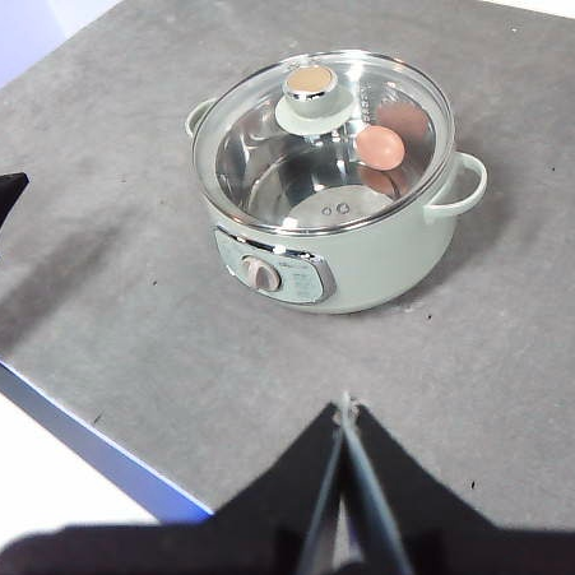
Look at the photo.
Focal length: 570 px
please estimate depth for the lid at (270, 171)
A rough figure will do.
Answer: about 62 cm
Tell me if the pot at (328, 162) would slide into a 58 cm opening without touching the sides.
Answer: yes
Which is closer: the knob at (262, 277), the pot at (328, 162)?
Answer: the knob
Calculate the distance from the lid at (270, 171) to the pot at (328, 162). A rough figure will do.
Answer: about 6 cm
